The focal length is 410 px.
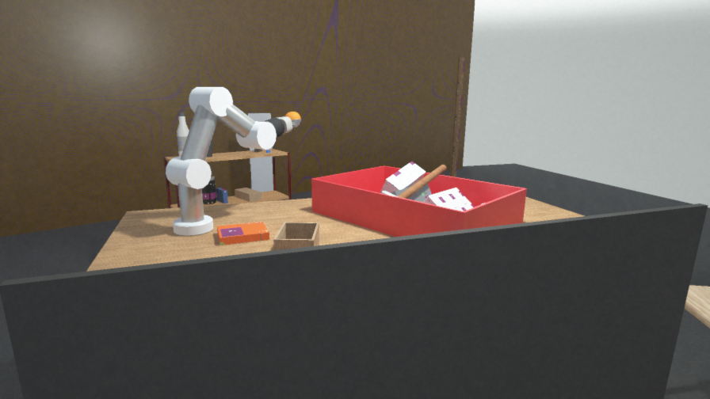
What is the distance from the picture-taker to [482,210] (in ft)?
3.698

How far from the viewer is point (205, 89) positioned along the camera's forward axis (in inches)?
47.73

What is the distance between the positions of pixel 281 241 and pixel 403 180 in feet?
1.821

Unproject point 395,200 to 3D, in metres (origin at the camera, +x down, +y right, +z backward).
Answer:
(0.003, 0.117, -1.205)

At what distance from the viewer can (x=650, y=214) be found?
1037 mm

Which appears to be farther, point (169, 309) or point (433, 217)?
point (433, 217)

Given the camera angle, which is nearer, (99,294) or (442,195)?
(99,294)

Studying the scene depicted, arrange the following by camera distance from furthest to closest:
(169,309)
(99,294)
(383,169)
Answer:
(383,169), (169,309), (99,294)

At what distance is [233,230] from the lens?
119.1cm

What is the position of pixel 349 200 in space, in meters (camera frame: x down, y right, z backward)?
(0.004, -0.017, -1.337)

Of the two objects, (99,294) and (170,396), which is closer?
(99,294)

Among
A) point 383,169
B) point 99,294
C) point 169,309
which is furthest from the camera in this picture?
point 383,169

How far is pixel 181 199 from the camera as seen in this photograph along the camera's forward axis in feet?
3.970

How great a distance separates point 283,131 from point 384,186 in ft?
1.331

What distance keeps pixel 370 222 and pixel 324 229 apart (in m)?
0.145

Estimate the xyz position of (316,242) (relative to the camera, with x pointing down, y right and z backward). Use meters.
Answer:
(0.113, -0.100, -1.075)

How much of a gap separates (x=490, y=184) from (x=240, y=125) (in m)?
0.849

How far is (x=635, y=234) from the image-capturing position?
3.403 feet

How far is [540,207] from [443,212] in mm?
675

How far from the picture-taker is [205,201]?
7.322 ft

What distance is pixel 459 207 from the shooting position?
4.282 feet

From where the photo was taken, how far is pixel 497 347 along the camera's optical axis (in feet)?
3.182

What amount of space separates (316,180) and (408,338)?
27.98 inches
